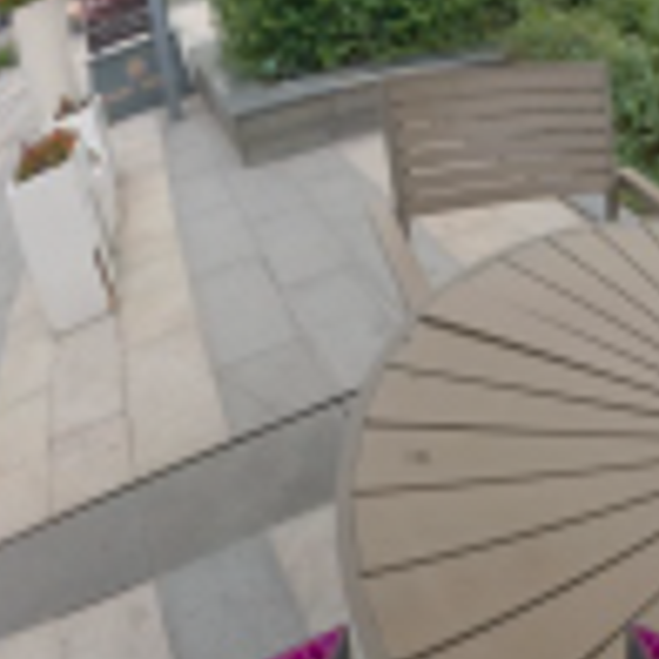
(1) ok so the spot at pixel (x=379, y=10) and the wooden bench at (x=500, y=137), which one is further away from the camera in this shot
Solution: spot at pixel (x=379, y=10)
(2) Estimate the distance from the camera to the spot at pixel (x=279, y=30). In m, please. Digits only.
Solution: 2.89
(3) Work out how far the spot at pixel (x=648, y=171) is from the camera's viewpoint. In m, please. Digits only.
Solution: 2.16
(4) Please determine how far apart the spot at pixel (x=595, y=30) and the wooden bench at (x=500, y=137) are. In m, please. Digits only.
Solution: 1.67
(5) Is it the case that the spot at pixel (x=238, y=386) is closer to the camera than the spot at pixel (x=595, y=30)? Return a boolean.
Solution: true
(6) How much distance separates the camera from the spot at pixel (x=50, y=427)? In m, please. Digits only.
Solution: 1.72
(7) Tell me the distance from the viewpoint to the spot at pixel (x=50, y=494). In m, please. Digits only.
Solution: 1.51
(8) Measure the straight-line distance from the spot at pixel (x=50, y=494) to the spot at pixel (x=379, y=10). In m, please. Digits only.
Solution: 2.83
